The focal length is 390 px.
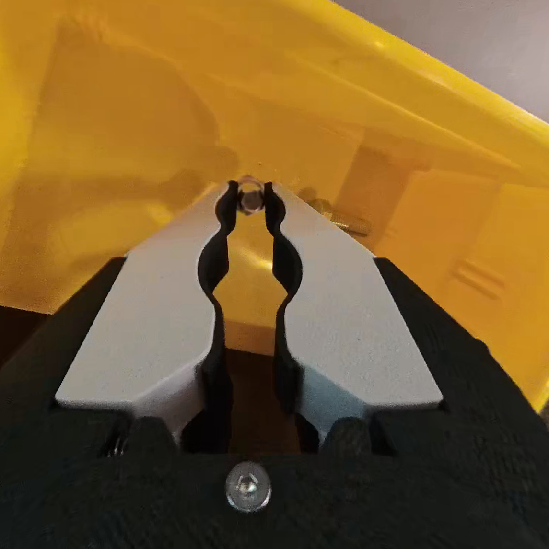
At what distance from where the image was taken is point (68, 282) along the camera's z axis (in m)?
0.18

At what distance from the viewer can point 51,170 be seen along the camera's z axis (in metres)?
0.16

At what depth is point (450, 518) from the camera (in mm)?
54

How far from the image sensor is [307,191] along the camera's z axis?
19.9 centimetres

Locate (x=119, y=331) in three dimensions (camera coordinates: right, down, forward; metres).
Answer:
(-0.031, 0.010, 0.078)

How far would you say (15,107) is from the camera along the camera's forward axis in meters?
0.13

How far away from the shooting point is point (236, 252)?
0.663 ft

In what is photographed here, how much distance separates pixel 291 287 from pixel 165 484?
6.0 centimetres

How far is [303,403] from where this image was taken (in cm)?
7.8

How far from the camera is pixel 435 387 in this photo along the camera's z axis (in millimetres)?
72

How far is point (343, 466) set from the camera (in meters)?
0.06

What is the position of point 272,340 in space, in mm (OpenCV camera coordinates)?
(-3, 35, 230)

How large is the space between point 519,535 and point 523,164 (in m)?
0.12

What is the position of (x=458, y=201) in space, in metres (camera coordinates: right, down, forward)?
(0.084, -0.036, 0.181)
